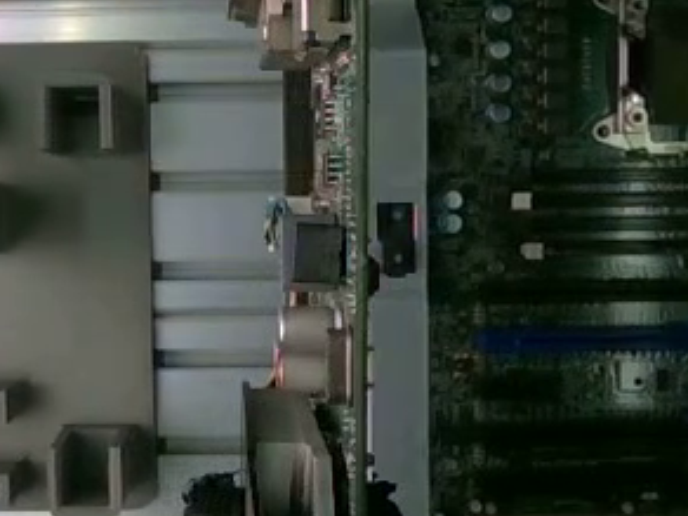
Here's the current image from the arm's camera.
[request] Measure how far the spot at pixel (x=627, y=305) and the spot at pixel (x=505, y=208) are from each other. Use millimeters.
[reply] 67
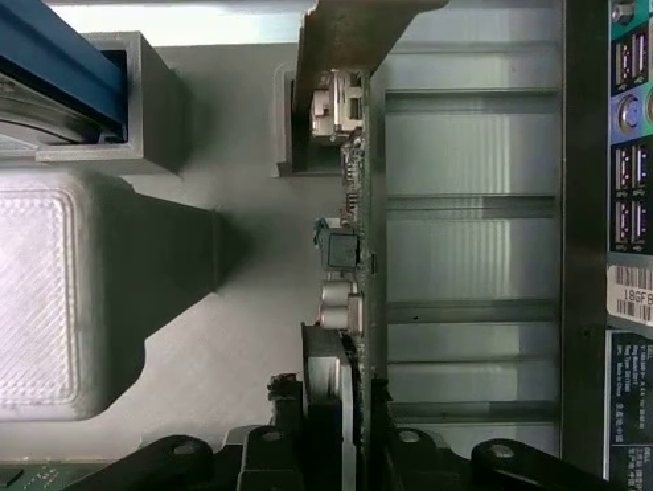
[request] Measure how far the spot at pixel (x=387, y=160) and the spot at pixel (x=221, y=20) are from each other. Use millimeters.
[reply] 83
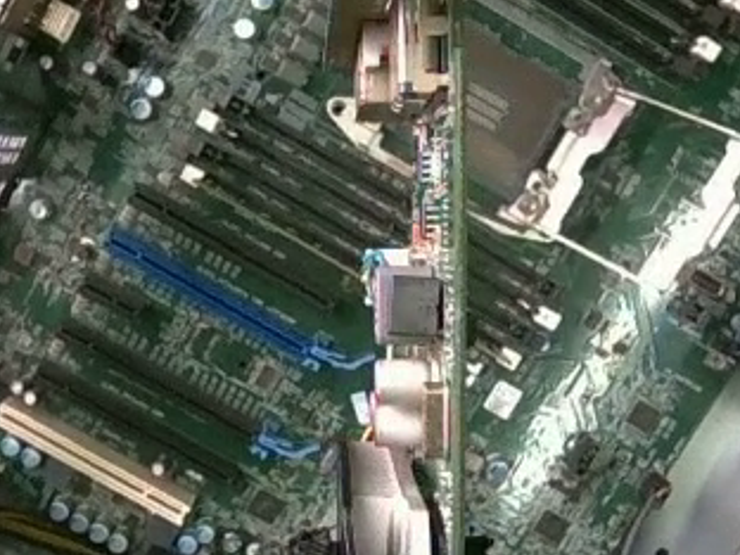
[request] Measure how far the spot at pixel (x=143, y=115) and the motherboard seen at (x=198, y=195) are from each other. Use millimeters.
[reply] 37
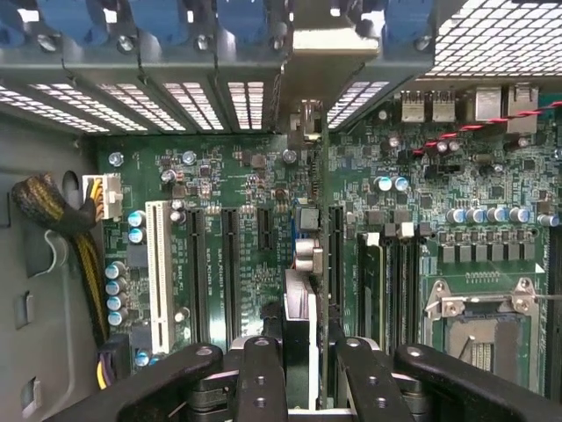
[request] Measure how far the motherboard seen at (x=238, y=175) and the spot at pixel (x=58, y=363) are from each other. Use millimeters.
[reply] 132
